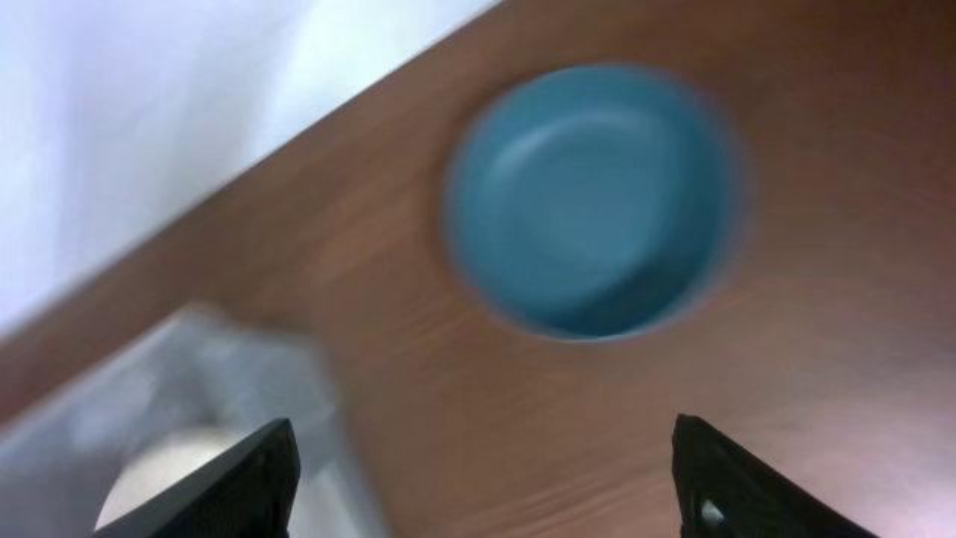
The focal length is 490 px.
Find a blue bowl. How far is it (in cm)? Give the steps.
Pixel: (592, 201)
Endpoints: (447, 202), (737, 202)
Size in the image = 737 - 447 = 290 px
True size ~ 22.8 cm
Distance = focal length * true size / size in the image = 490 * 22.8 / 290 = 38.5 cm
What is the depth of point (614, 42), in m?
0.406
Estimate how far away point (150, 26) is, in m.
0.314
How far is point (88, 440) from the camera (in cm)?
50.8
